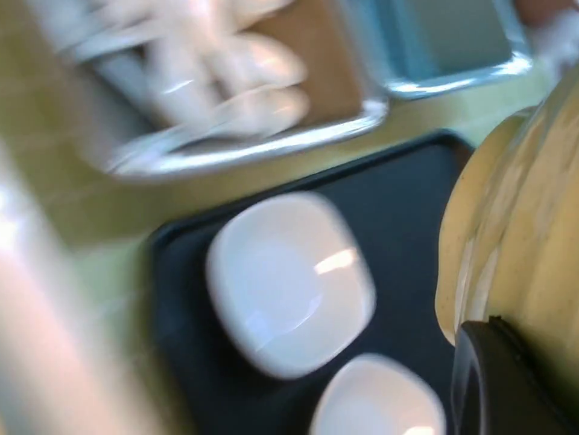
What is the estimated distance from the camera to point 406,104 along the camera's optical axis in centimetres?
56.4

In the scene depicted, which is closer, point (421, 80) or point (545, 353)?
point (545, 353)

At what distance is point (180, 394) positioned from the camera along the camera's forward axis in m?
0.36

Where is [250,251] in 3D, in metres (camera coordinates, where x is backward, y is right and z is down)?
(-0.402, -0.029, 0.025)

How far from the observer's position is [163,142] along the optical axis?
1.166 feet

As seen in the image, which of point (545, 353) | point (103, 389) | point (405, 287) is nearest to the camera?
point (545, 353)

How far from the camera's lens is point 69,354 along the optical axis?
0.33 m

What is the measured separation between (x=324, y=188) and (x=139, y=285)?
18.0cm

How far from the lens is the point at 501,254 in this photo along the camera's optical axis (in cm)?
11.2

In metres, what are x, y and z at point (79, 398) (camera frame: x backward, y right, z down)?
(-0.322, -0.122, 0.105)

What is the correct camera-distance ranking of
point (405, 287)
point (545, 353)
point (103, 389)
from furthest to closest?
point (405, 287) > point (103, 389) > point (545, 353)

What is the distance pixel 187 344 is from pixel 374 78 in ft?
0.78

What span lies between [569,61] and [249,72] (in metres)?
0.58

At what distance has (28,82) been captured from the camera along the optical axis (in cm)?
35.8

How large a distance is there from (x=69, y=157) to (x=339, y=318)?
0.23 meters

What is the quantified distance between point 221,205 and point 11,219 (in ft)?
0.45

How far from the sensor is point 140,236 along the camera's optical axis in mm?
374

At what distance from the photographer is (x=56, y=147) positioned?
0.36 metres

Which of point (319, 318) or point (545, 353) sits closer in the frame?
point (545, 353)

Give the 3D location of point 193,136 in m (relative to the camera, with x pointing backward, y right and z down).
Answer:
(-0.374, -0.065, -0.055)

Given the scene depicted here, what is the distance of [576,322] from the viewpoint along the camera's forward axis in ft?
0.28

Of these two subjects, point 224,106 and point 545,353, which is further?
point 224,106

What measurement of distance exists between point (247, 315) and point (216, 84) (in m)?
0.17
